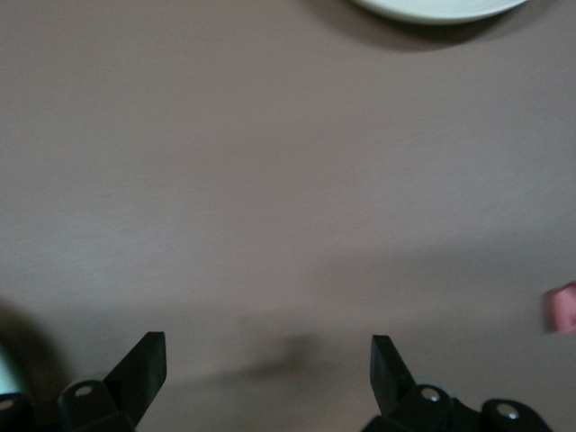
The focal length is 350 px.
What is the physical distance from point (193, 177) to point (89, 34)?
0.413 feet

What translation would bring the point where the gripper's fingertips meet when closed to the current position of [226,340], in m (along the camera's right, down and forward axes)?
(-0.029, 0.012, 0.049)

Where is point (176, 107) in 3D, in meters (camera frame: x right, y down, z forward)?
(-0.076, -0.075, 0.231)

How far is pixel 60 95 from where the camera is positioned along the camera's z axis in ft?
0.76

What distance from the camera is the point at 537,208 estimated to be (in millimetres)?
221

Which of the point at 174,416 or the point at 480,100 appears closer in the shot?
the point at 174,416

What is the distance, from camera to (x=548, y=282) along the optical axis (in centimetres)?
21.5

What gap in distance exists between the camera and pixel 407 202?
0.728 feet

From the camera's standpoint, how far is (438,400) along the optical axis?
0.10m

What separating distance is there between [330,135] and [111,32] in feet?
0.55

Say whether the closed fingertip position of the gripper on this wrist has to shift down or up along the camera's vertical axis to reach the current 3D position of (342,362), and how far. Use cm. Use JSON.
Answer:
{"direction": "down", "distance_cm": 2.4}

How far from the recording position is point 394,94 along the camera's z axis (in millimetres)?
230

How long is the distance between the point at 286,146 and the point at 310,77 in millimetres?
50

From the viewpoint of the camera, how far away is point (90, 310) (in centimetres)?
21.6

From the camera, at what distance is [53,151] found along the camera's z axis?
22.9cm

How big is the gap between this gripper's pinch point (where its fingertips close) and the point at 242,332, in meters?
0.05

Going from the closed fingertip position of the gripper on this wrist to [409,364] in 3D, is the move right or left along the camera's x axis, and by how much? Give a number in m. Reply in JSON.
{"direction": "right", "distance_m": 0.082}

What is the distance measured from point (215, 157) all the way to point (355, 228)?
10.1cm

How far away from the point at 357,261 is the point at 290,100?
114mm

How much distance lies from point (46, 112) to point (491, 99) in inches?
11.71

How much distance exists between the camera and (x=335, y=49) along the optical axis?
235mm

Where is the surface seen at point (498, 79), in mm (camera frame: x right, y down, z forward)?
(138, -94, 231)

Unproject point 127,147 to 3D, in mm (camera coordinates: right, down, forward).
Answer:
(-108, -48, 228)
